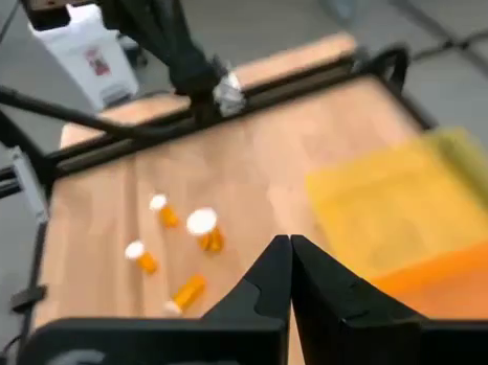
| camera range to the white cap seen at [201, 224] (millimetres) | 499 |
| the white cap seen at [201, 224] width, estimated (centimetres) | 4.5 |
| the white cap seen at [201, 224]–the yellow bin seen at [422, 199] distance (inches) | 13.5 |
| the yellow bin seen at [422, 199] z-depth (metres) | 0.526 |
